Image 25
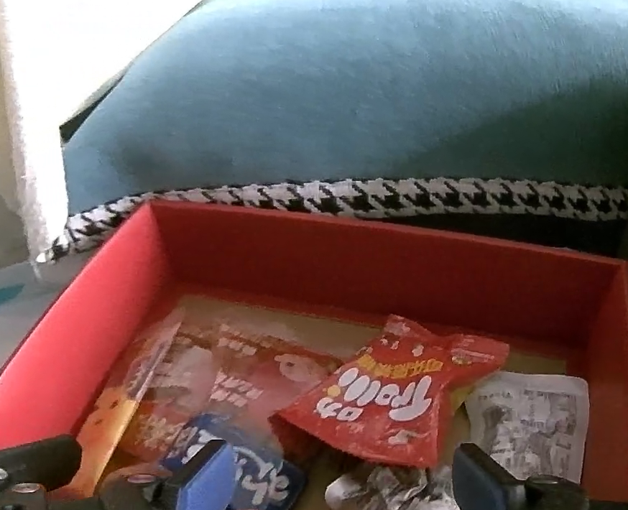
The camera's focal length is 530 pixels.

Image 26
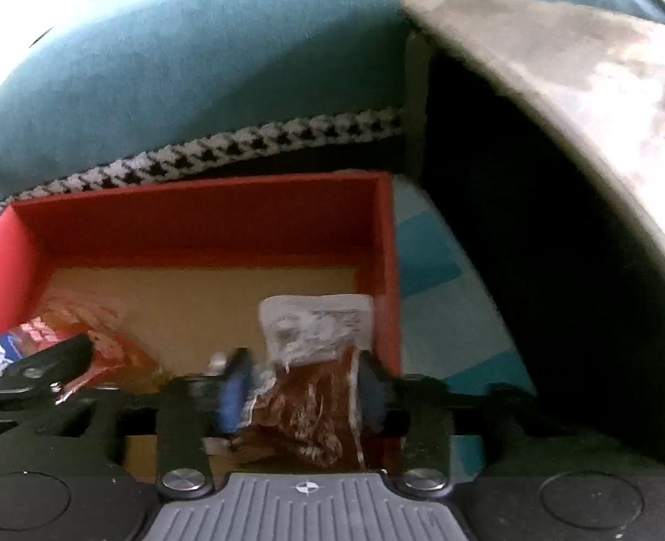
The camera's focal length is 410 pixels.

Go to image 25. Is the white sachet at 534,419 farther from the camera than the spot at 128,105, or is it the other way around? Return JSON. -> {"answer": "spot at 128,105"}
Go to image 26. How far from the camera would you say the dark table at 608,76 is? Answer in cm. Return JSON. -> {"answer_cm": 14.2}
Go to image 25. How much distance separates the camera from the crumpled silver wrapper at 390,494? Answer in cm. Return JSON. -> {"answer_cm": 20.7}
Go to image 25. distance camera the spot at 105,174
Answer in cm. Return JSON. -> {"answer_cm": 31.4}
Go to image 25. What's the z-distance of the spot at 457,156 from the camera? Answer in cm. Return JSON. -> {"answer_cm": 28.8}
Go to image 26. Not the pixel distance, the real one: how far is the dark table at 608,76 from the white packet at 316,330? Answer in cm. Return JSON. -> {"answer_cm": 19.5}
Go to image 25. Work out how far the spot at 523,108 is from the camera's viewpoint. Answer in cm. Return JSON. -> {"answer_cm": 27.4}
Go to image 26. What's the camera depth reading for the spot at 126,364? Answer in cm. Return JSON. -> {"answer_cm": 19.4}
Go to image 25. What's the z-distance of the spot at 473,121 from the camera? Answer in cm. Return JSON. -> {"answer_cm": 27.9}
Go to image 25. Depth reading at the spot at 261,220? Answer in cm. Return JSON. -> {"answer_cm": 29.8}
